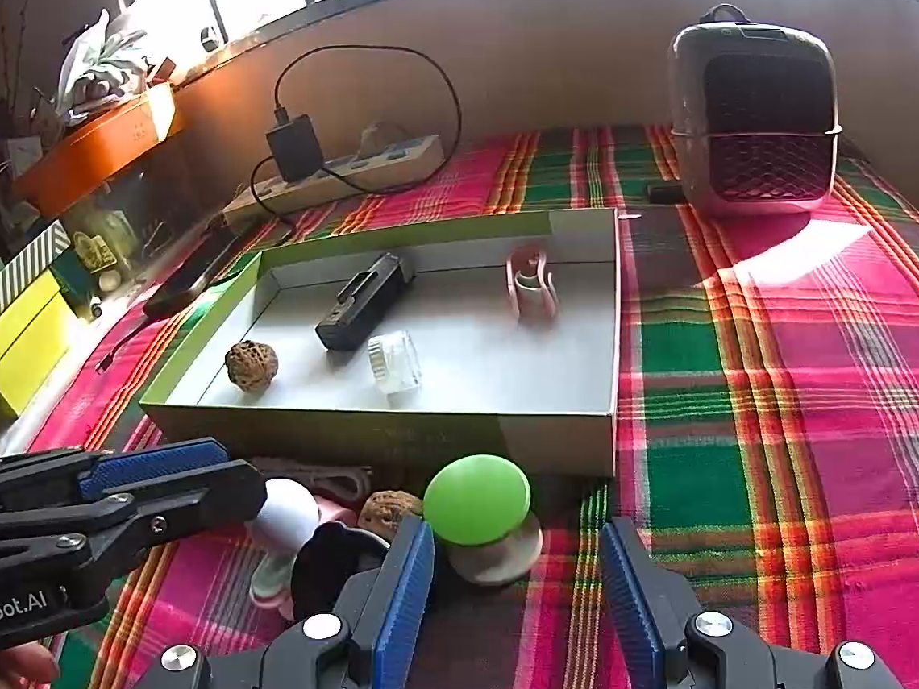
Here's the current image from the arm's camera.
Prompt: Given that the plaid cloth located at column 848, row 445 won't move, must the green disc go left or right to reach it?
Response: Right.

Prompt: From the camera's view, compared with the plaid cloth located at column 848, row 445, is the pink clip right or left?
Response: Left.

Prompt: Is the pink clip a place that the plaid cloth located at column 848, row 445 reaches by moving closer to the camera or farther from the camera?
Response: Farther.

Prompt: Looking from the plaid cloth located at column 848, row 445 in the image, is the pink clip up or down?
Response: Up.

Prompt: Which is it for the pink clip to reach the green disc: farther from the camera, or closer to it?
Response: Closer.

